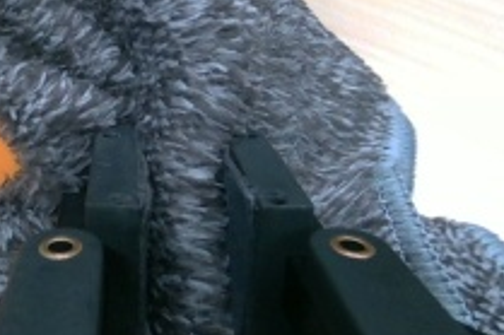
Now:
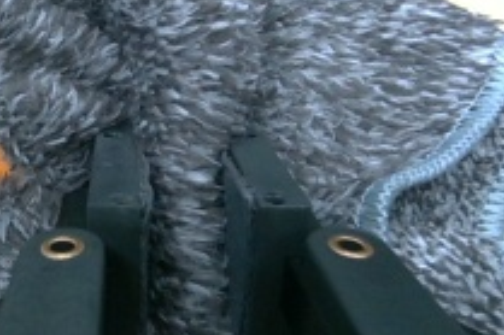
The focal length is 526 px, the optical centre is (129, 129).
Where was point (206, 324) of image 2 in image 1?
moved
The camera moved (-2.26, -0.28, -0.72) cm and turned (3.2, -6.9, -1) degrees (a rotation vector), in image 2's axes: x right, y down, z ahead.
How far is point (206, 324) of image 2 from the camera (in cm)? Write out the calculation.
Match in image 1: it moved, so can't triangulate
Depth by eye: about 8.5 cm
